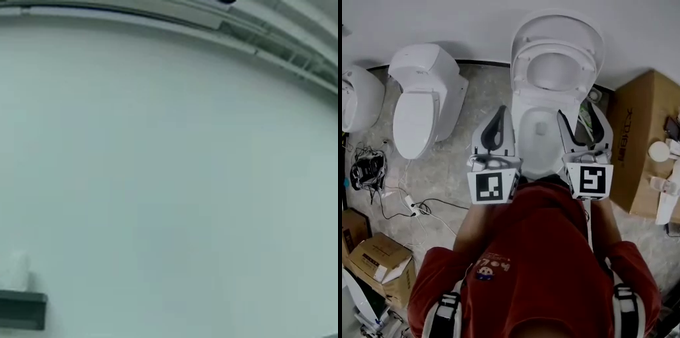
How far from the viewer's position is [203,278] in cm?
66.9

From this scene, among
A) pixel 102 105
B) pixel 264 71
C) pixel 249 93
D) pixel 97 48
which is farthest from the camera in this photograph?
pixel 264 71

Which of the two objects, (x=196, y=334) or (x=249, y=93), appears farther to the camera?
(x=249, y=93)

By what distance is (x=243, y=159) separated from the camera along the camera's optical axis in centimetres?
102.9

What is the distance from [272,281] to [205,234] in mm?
305

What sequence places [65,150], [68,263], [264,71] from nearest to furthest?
1. [68,263]
2. [65,150]
3. [264,71]

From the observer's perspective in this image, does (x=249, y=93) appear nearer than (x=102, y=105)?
No

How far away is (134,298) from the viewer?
55.7 centimetres

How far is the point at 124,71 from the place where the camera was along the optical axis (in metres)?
1.080

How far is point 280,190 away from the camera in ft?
3.375

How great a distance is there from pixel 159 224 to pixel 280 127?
941 mm

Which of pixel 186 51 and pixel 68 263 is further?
pixel 186 51

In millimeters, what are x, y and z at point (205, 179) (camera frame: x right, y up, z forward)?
(133, -37, 883)

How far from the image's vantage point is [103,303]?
518 mm

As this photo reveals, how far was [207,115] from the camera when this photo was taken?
1.101 meters

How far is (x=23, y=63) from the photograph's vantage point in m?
0.925

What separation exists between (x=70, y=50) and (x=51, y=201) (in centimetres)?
81.4

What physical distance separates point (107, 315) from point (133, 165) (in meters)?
0.485

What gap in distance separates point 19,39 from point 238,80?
1.157m

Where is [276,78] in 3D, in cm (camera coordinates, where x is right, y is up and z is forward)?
(74.3, 63.8, 167.5)

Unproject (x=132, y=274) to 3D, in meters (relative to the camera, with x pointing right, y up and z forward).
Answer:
(-0.092, -0.284, 0.592)

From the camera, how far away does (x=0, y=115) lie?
0.732 m

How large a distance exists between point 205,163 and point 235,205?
0.628 ft
